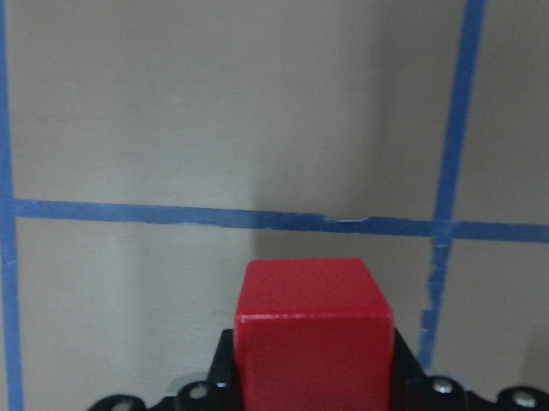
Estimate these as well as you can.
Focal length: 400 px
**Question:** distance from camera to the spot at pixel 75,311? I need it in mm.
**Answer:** It's 227 mm away.

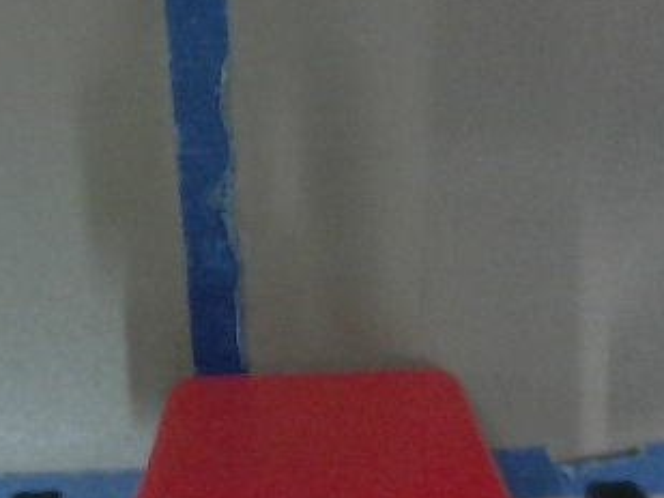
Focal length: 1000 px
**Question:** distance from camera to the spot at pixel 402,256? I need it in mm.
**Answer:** It's 168 mm away.

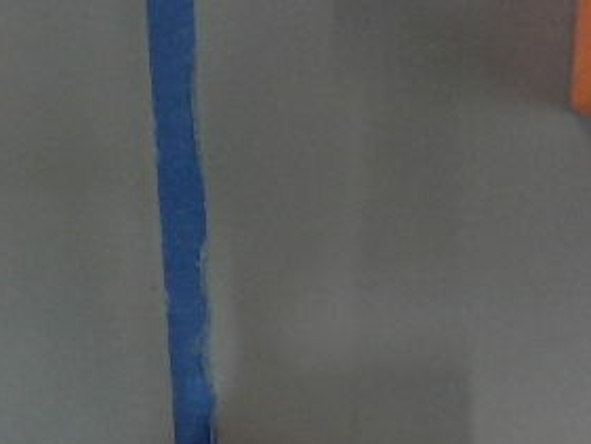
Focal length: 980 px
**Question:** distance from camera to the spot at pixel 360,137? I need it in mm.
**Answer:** It's 208 mm away.

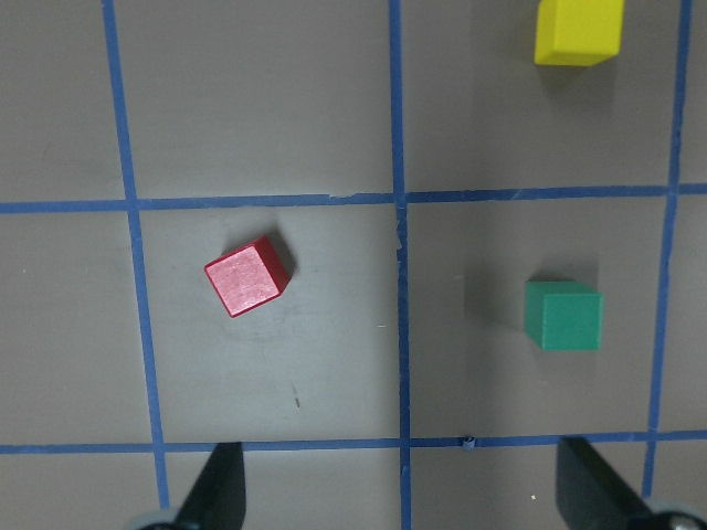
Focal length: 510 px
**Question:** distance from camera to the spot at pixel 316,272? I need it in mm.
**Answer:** It's 466 mm away.

